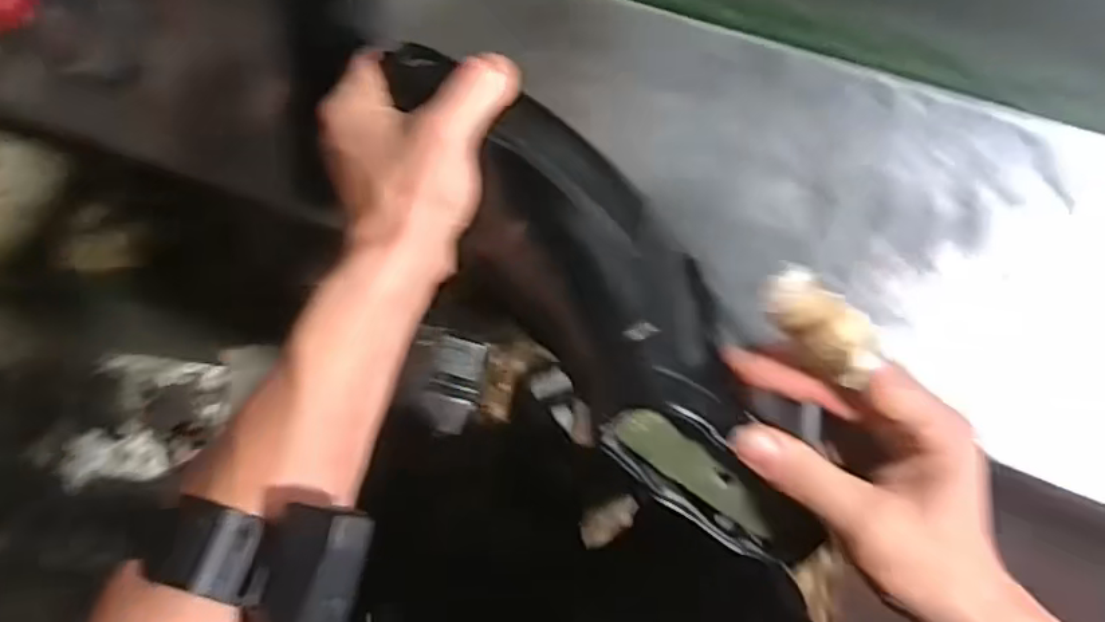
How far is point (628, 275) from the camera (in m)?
0.345
